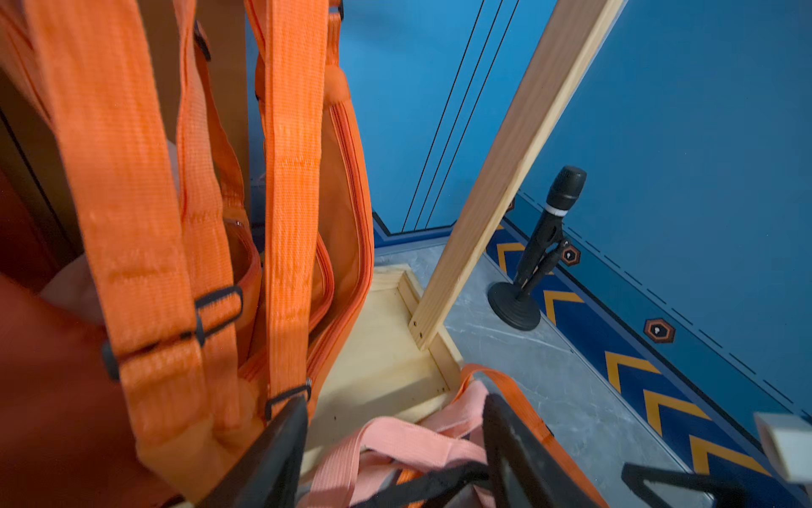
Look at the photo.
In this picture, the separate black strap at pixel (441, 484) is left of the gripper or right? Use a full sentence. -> With respect to the fingers, the separate black strap at pixel (441, 484) is located on the right.
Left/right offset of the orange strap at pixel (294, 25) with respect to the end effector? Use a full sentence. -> Centering the tool tip on the orange strap at pixel (294, 25) calls for a sideways translation of 1.9 inches to the left.
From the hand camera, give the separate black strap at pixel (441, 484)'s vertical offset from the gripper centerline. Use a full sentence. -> Measured in the wrist cam image, the separate black strap at pixel (441, 484)'s vertical distance from the end effector's aim line is 9.7 inches down.
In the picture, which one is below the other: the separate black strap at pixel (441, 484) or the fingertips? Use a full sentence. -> In the picture, the separate black strap at pixel (441, 484) is below the fingertips.
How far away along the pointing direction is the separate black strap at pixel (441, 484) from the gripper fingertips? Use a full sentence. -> The axial distance from the jaws to the separate black strap at pixel (441, 484) is 3.8 inches.
